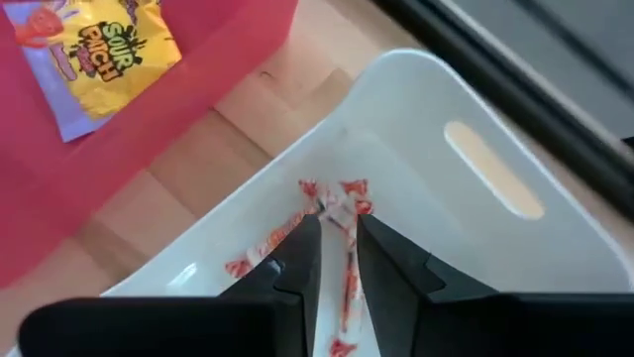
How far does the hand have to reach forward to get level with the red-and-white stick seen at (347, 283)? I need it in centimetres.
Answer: 5.1
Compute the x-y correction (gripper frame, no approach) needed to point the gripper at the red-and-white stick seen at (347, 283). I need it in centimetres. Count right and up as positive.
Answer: 0.7, -6.2
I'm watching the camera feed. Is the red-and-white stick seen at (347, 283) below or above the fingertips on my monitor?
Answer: below
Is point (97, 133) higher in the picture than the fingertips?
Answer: yes
